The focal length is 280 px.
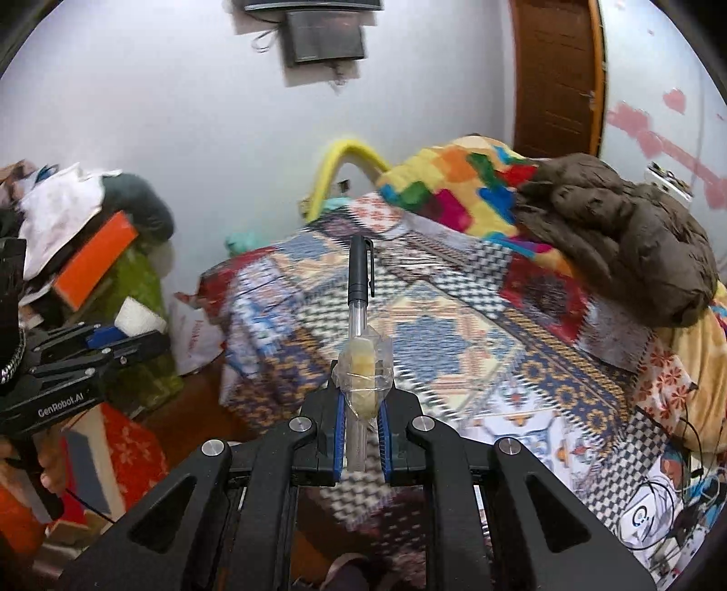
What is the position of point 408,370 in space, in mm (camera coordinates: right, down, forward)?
(80, 104, 405)

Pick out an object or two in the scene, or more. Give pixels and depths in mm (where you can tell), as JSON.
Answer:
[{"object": "pen", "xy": [360, 273], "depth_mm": 153}, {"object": "roll", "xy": [139, 316], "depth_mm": 149}, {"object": "orange box", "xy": [96, 259]}, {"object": "crumpled clear wrapper", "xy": [364, 373]}]

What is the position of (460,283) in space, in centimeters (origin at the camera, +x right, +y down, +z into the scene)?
(20.5, -3.2, 51.8)

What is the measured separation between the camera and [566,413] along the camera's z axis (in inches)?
11.75

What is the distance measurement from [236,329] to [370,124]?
1.341m

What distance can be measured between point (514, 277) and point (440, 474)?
570 mm

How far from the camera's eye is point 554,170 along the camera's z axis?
1.692 ft

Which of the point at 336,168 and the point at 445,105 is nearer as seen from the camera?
the point at 336,168

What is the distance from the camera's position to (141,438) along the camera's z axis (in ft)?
2.166

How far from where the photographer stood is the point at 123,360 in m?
0.128

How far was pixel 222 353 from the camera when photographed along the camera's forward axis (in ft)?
3.488

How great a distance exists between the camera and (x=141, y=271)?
712 millimetres

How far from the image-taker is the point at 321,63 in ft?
3.130

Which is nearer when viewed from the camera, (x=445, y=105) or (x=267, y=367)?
(x=267, y=367)

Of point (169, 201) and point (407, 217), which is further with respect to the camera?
point (169, 201)

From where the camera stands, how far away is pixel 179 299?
928mm

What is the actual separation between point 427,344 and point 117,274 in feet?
2.523

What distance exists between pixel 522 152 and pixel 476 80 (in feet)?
3.146
